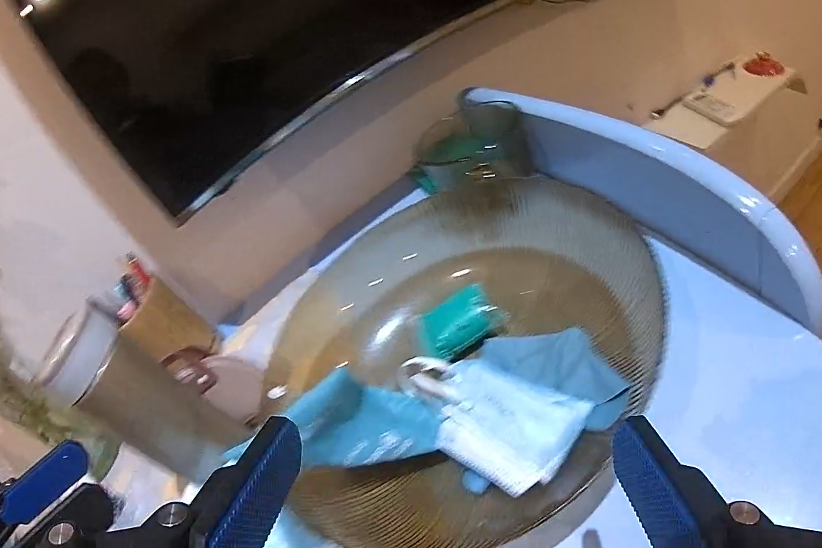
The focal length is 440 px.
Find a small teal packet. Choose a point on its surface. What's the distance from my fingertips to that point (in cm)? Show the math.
Where the fingertips would meet: pixel (457, 422), depth: about 12.9 cm
Small teal packet: pixel (460, 326), depth: about 31.2 cm
Forward = object depth - fingertip depth = 31.2 - 12.9 = 18.3 cm
Right of the fingertips: about 0.4 cm
Down from the fingertips: about -1.8 cm
Total distance = sqrt(forward^2 + right^2 + down^2) = sqrt(18.3^2 + 0.4^2 + (-1.8)^2) = 18.4 cm
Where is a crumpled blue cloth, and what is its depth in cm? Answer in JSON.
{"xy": [378, 429], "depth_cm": 24.4}
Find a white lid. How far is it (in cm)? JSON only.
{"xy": [92, 361], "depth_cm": 20.1}
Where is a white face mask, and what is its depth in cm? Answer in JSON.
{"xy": [506, 432], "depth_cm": 23.6}
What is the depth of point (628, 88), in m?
0.644
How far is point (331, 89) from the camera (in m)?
0.366
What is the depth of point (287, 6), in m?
0.307
